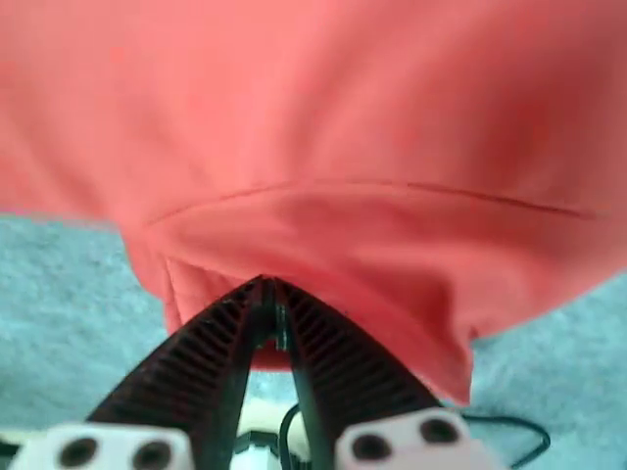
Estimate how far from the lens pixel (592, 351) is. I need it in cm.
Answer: About 17.0 cm.
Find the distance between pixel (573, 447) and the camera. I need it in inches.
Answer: Roughly 9.1 in from the viewpoint.
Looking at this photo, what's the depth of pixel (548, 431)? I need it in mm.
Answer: The depth is 216 mm.
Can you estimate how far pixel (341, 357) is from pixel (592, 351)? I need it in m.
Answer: Somewhere around 0.126 m.
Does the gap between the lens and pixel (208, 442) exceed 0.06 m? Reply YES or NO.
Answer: YES
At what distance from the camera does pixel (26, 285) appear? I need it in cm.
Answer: 14.9 cm.
